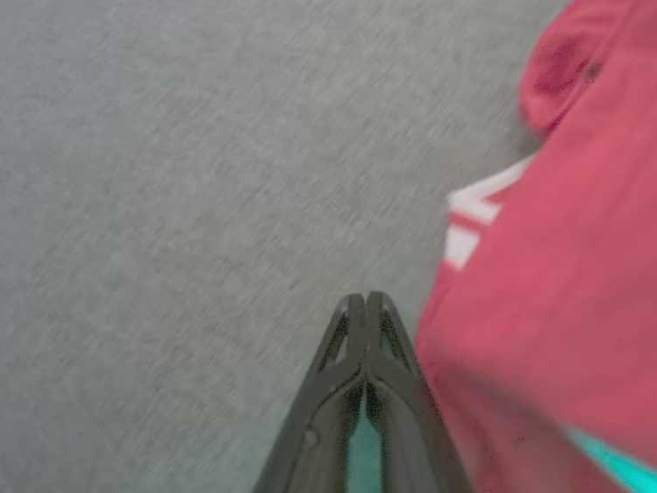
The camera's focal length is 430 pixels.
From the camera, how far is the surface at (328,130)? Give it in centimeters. 15.9
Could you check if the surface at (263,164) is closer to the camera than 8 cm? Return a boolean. false
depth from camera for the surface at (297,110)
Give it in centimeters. 16.8
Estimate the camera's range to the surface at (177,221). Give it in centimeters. 15.9
